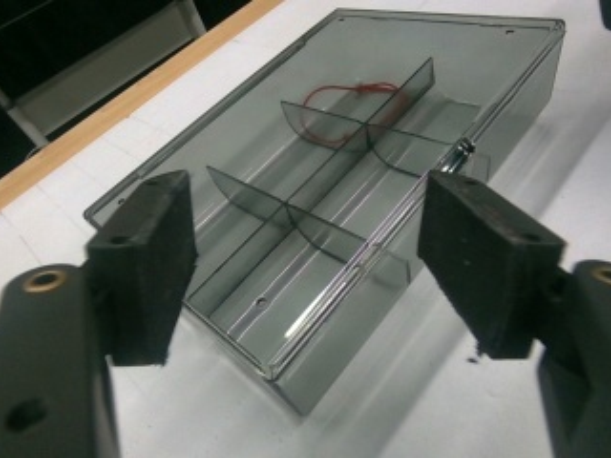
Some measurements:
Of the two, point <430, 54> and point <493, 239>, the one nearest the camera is point <493, 239>.
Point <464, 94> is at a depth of 22.7 centimeters.
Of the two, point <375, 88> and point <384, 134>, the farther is point <375, 88>.
